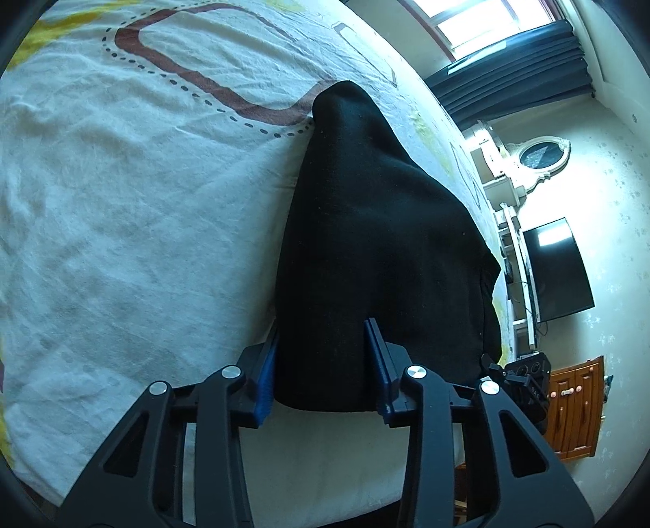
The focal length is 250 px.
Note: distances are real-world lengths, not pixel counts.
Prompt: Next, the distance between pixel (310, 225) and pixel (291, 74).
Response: They're about 0.209 m apart.

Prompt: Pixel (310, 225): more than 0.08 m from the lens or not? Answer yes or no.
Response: yes

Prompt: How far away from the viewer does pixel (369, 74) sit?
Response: I'd say 0.415 m.

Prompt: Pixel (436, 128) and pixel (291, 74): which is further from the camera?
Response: That would be pixel (436, 128).

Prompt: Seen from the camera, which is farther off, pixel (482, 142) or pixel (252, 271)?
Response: Pixel (482, 142) is further away.

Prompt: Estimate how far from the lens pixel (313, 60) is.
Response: Maybe 0.265 m.

